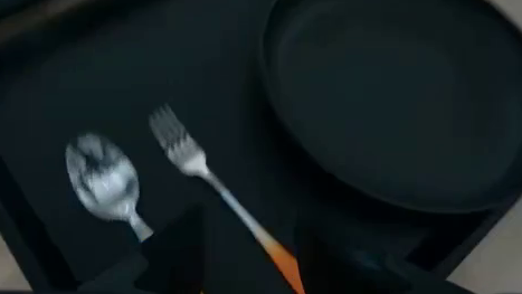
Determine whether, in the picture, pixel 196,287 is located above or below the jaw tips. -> below
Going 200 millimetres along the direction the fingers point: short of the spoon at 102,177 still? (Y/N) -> N
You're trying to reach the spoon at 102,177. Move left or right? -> left
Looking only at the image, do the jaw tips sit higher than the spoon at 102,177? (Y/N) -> N
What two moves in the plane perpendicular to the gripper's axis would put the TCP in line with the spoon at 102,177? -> 96 millimetres to the left, 41 millimetres down
